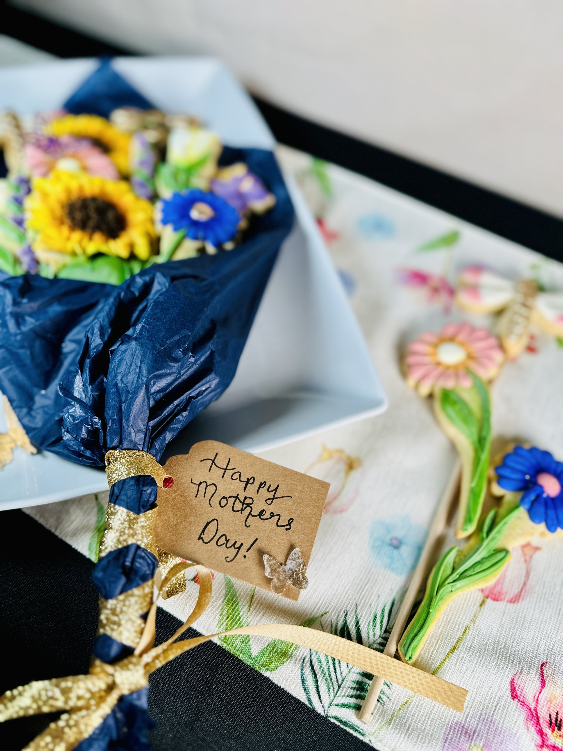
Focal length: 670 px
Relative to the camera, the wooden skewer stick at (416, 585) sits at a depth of 26 centimeters.
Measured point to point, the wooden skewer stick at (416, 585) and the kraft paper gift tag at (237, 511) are 8 centimeters apart.
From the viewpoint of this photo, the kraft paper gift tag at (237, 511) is 24 centimeters away.
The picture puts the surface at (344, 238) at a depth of 40 centimeters.
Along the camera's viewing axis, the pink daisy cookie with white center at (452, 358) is 32 centimeters out.
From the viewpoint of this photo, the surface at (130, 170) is 37 centimeters away.
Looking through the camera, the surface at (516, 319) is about 34 centimeters away.
